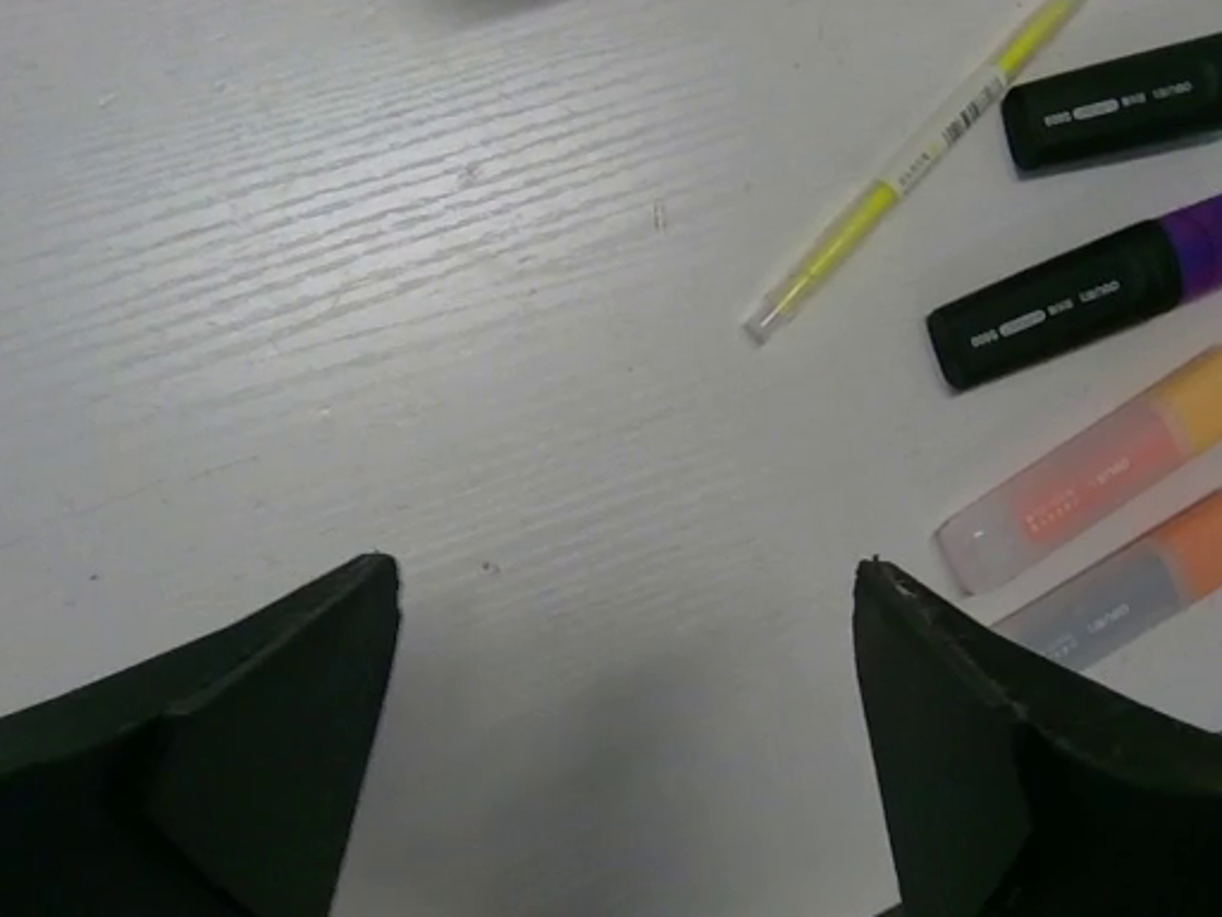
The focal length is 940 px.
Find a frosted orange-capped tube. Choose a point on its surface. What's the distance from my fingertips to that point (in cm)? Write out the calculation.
Where the fingertips would meet: at (621, 580), depth ≈ 14.9 cm
Frosted orange-capped tube: at (1211, 395), depth ≈ 26.8 cm
Forward = object depth − fingertip depth = 26.8 − 14.9 = 11.9 cm
Right of the fingertips ≈ 16.6 cm
Down from the fingertips ≈ -4.0 cm
Total distance = √(forward² + right² + down²) = √(11.9² + 16.6² + (-4.0)²) = 20.8 cm
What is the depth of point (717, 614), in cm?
24.8
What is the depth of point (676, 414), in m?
0.244
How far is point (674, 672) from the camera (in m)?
0.246
